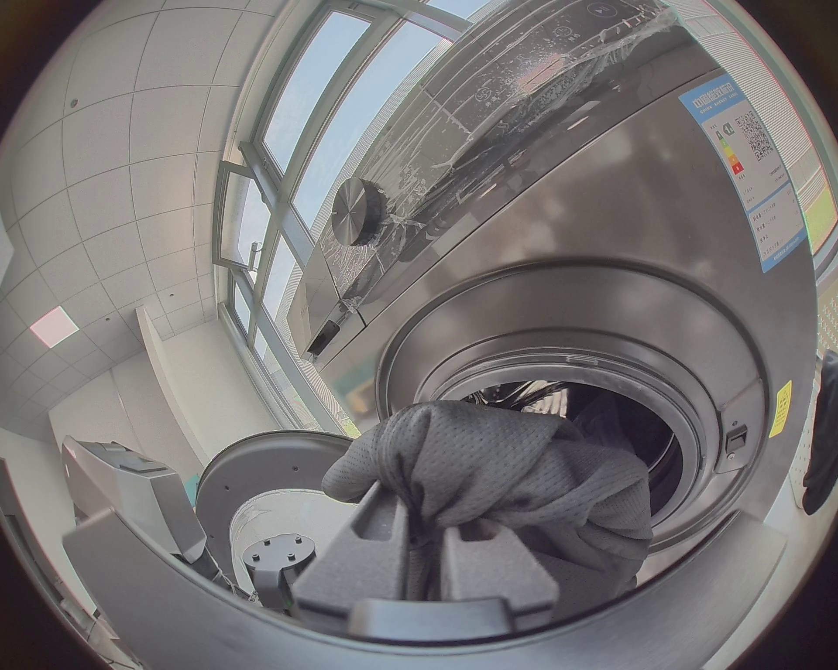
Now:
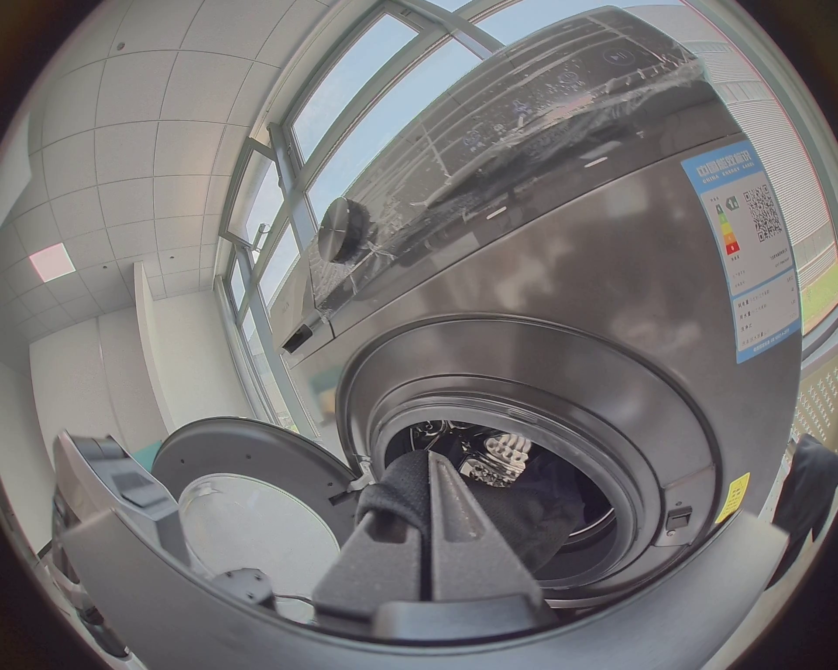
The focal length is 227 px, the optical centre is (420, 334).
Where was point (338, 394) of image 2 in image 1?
[376, 386]
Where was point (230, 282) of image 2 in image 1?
[233, 306]
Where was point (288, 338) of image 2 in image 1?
[312, 341]
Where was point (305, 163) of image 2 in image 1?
[284, 173]
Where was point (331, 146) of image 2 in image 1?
[306, 151]
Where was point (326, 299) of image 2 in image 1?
[351, 287]
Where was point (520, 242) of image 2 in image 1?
[553, 185]
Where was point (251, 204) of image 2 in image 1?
[238, 226]
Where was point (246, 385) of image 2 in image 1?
[270, 403]
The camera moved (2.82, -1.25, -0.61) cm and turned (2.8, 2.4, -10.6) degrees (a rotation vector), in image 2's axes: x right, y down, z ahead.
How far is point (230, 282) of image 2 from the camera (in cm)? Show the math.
Same point in image 1: (233, 306)
Lens distortion: too large to triangulate
Depth by eye ≈ 308.8 cm
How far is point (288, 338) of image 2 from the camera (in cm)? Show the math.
Same point in image 1: (312, 341)
Lens distortion: too large to triangulate
Depth by eye ≈ 30.7 cm
